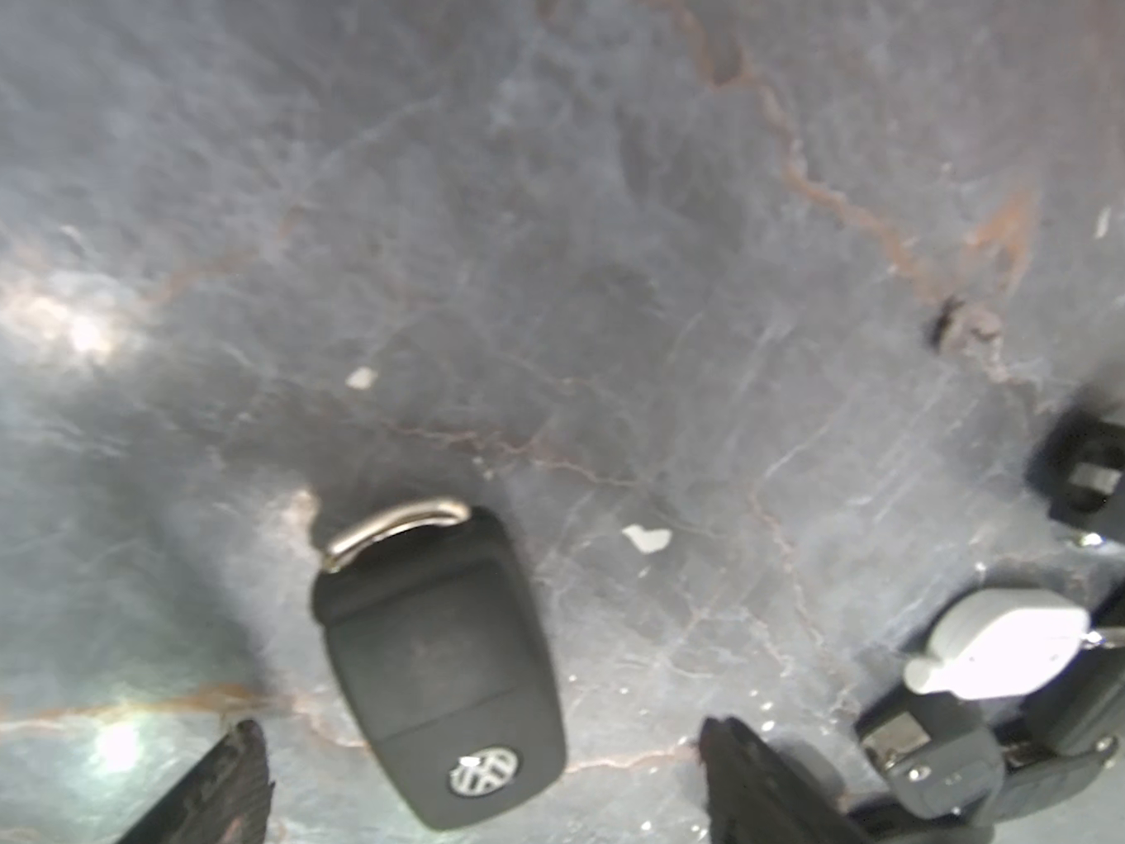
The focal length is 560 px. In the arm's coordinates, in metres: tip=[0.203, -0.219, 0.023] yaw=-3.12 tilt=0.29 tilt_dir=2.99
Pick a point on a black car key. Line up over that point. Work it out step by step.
Black car key: pixel (437, 651)
Spot straight below the gripper: (483, 742)
Error right in the image ≈ -0.007 m
Error up in the image ≈ 0.022 m
Image right, in the arm's axes = (cos(yaw), sin(yaw)) = (cos(-3.12), sin(-3.12)) = (-1.000, -0.022)
Image up, in the arm's axes = (-sin(yaw), cos(yaw)) = (0.022, -1.000)
Move = error right * image right + error up * image up = -0.007 * (-1.000, -0.022) + 0.022 * (0.022, -1.000) = (0.007, -0.022) m
New position = tip + move = (0.203, -0.219) + (0.007, -0.022) = (0.210, -0.241) m
Distance to move = sqrt(0.007^2 + (-0.022)^2) = 0.023 m
Lined up before the move (within 0.02 m)? 0.023 >= 0.02, so no
